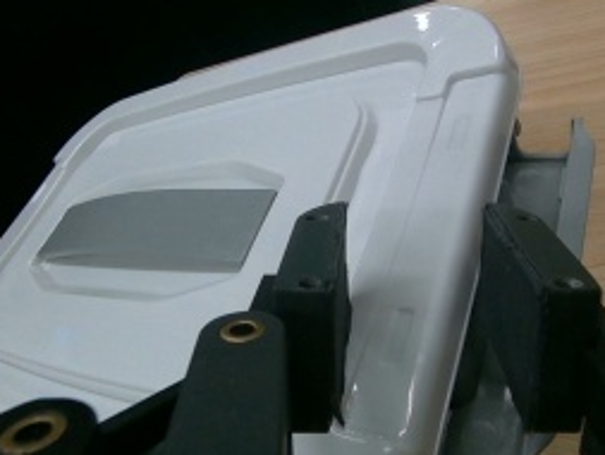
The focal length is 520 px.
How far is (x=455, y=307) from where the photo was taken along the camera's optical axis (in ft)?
0.319

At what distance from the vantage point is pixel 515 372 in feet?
0.266

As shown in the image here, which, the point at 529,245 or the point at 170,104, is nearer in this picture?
the point at 529,245

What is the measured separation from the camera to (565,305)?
0.069 metres

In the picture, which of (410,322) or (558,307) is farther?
(410,322)

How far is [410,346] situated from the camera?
94 mm

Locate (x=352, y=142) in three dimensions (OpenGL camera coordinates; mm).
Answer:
(18, 30, -185)

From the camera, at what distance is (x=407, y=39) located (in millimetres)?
189

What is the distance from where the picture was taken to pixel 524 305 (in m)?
0.076

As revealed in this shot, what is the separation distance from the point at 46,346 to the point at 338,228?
0.166m

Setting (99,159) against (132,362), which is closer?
(132,362)

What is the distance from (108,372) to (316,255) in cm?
13.3

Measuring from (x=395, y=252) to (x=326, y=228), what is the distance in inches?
0.96

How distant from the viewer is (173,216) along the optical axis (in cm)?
21.2

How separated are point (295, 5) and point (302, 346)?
152.7 cm

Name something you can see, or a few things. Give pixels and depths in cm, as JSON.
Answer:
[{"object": "lid", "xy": [261, 168], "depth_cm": 20.8}]

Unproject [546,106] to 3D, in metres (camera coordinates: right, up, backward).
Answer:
(0.142, 0.071, -0.286)

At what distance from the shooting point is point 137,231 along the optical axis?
0.216 m
